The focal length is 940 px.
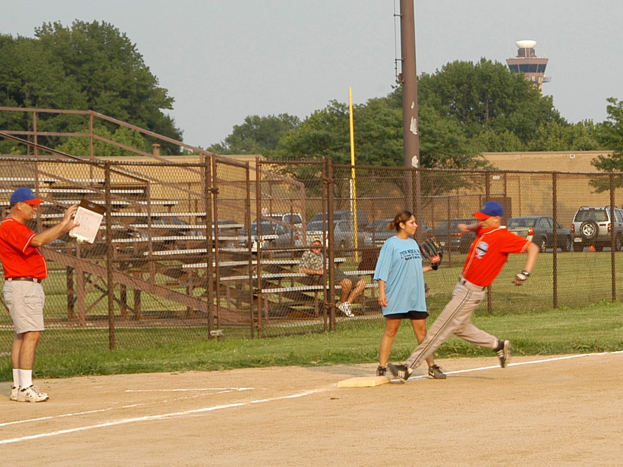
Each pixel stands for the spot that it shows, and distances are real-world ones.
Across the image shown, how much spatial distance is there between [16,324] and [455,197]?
519 inches

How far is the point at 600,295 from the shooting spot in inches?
790

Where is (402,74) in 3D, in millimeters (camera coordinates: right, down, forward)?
(1783, -3109, 18378)

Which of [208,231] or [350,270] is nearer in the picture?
[208,231]

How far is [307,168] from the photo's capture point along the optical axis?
33500 mm

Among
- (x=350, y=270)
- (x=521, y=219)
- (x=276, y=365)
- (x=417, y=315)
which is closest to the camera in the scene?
(x=417, y=315)

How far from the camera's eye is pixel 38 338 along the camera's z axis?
9542mm

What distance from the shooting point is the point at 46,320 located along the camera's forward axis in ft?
56.0

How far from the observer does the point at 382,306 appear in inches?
384

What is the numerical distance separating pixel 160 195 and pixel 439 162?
1080 inches

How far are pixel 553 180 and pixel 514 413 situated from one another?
10.4m

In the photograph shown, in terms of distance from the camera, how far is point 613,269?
61.8 ft

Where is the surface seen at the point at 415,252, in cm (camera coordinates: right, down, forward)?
(109, 20, 983)

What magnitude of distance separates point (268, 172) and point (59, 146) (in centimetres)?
5901

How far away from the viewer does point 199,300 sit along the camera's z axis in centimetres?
1592

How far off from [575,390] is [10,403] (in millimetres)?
5534

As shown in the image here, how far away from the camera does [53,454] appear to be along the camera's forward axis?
682 cm

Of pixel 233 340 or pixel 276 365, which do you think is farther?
pixel 233 340

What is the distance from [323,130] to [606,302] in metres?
37.2

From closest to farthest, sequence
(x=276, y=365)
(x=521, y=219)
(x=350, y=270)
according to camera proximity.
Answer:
(x=276, y=365), (x=350, y=270), (x=521, y=219)

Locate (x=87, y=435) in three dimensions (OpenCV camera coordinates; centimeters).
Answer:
(-178, 161, 748)

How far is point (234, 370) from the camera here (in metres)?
11.3

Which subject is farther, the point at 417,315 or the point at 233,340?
the point at 233,340
